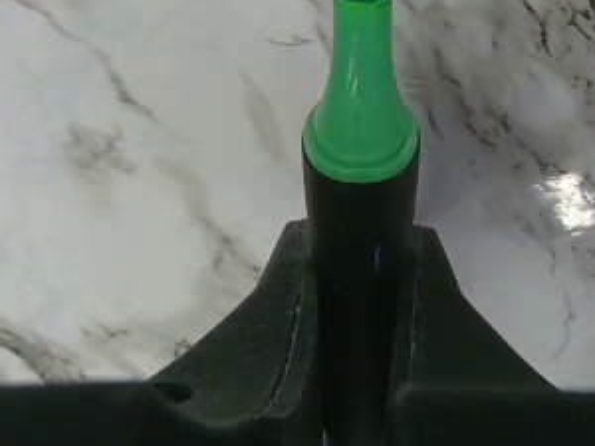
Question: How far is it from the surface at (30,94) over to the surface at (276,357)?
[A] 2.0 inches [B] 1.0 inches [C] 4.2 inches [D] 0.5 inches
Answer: [C]

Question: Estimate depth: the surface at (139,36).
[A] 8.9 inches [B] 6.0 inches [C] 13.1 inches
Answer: [B]

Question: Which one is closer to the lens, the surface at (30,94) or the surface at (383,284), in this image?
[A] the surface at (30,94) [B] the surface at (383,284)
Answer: [B]

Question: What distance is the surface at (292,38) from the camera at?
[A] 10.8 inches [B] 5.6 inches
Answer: [B]

